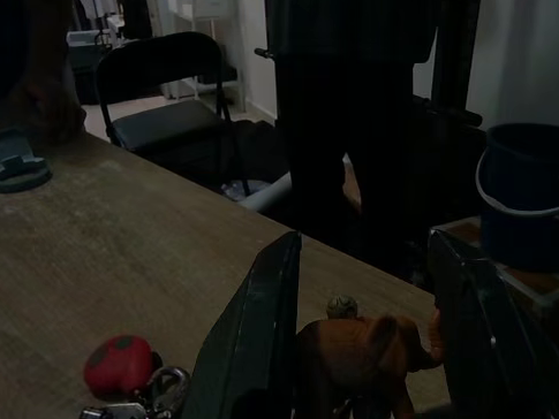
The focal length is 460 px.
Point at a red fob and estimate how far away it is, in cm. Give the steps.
Pixel: (118, 370)
Edge pixels: (85, 365), (152, 365)
Size in pixels = 152 − 85 = 67 px
Physical size ≈ 4.3 cm
Depth = focal length × physical size ÷ size in pixels = 460 × 4.3 ÷ 67 = 29.5 cm
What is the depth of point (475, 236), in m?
1.215
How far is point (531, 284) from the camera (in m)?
1.029
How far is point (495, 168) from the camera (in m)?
1.056
